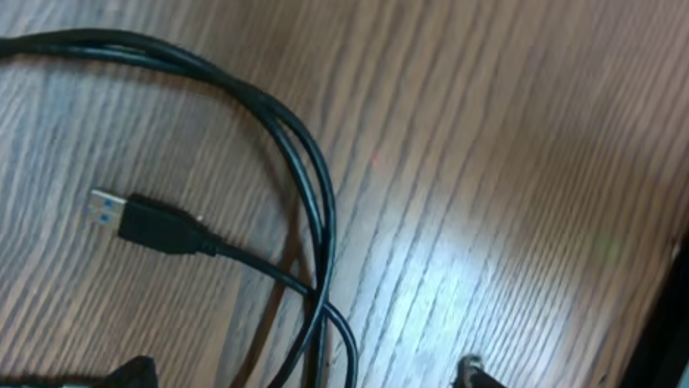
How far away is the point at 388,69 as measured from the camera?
200mm

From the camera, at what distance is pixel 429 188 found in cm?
20.9

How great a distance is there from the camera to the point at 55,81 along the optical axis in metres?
0.162

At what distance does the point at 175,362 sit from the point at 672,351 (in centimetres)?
22.8

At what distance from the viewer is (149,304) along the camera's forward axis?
177 millimetres

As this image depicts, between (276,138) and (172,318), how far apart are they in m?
0.081

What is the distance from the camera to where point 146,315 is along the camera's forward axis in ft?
0.580

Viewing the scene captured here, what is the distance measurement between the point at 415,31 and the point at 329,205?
80mm

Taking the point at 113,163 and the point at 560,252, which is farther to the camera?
the point at 560,252

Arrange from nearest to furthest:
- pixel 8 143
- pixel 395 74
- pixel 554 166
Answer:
pixel 8 143
pixel 395 74
pixel 554 166

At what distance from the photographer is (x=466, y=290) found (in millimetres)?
219

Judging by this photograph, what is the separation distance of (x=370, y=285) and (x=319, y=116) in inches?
2.92

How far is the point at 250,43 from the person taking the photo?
18.2 centimetres

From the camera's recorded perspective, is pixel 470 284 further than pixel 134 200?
Yes

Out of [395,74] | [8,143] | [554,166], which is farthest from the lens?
[554,166]

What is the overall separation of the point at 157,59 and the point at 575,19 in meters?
0.182

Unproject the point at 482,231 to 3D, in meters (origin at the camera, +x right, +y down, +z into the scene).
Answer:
(0.062, 0.017, 0.219)

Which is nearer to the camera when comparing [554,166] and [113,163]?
[113,163]

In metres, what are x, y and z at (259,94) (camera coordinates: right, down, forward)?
(-0.032, -0.036, 0.175)

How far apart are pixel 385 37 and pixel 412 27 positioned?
0.013 meters

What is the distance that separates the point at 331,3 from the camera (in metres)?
0.190

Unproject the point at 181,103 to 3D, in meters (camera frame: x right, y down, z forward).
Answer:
(-0.061, -0.034, 0.176)

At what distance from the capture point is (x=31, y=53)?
6.25 inches
